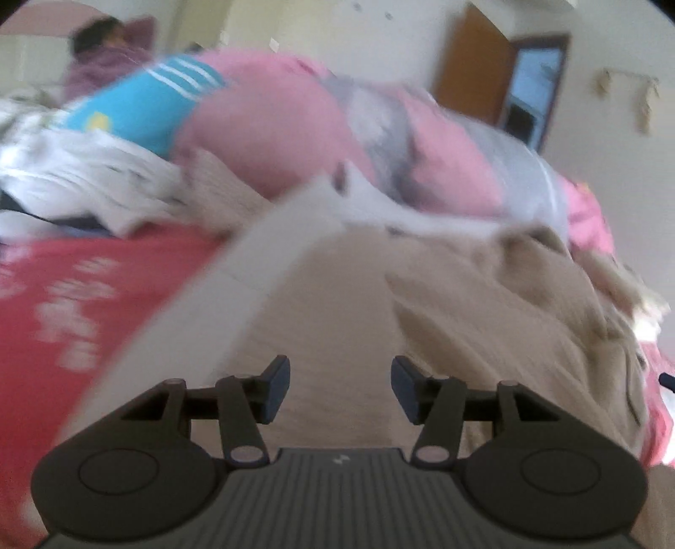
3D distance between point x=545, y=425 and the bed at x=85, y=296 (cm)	32.4
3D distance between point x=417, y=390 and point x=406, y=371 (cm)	1.8
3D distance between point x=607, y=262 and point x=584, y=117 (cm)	152.9
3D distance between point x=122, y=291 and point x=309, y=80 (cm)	52.2
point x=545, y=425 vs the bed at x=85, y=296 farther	bed at x=85, y=296
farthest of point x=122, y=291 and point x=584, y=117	point x=584, y=117
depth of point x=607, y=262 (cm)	59.4
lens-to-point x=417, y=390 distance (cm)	10.2
